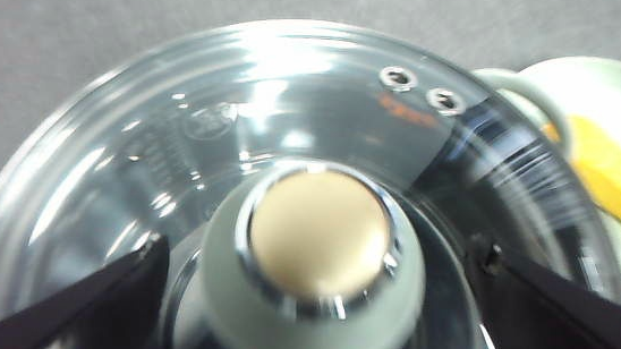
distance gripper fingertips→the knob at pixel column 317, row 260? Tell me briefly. The distance separating the knob at pixel column 317, row 260 from the fingertips is 1.0 cm.
